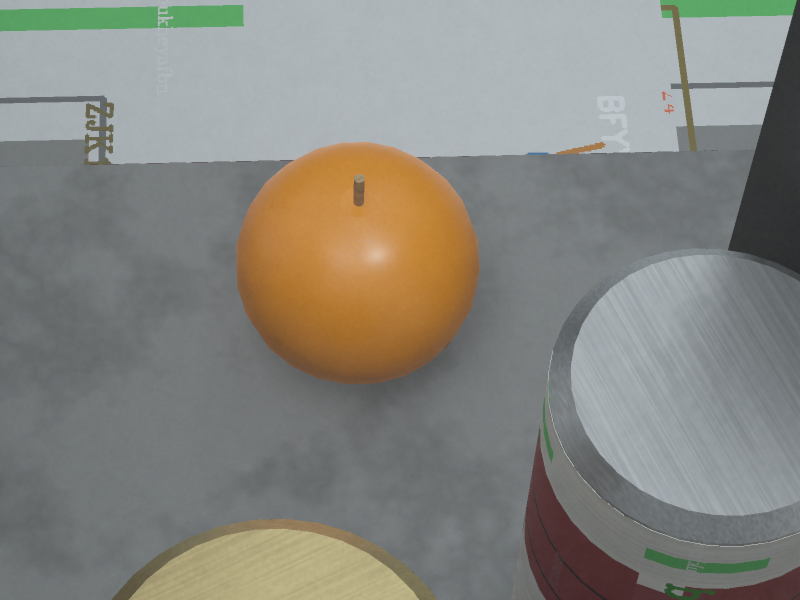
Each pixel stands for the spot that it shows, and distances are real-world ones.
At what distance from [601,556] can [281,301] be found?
0.124 meters

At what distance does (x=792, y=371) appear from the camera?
1.490 ft

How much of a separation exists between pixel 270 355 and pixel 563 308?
0.077 meters

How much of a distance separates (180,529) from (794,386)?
0.178 metres

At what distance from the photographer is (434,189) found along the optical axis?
0.561 meters

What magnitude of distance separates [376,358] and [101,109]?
125 millimetres

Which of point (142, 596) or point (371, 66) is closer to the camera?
point (142, 596)

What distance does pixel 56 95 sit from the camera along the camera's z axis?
633 mm

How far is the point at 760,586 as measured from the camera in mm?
460

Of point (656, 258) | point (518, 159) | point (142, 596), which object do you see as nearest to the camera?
point (142, 596)

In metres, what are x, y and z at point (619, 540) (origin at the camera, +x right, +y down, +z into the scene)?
(0.043, 0.047, 0.452)

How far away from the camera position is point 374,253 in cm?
54.7

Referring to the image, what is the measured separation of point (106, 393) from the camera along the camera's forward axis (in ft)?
1.923

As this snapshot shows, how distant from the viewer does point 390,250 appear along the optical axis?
0.548m

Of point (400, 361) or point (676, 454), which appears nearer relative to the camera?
point (676, 454)

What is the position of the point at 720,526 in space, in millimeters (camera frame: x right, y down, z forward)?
(60, 43, 438)

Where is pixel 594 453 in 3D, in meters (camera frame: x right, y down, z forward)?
(0.037, 0.029, 0.445)

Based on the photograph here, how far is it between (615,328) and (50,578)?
0.174 metres

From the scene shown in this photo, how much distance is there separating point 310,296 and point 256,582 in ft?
0.395

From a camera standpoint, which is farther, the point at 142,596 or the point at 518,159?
the point at 518,159

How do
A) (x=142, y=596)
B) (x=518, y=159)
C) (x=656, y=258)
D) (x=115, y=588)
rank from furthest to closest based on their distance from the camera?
(x=518, y=159) > (x=115, y=588) > (x=656, y=258) > (x=142, y=596)

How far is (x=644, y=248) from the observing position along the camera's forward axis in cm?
61.2

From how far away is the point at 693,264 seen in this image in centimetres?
46.6
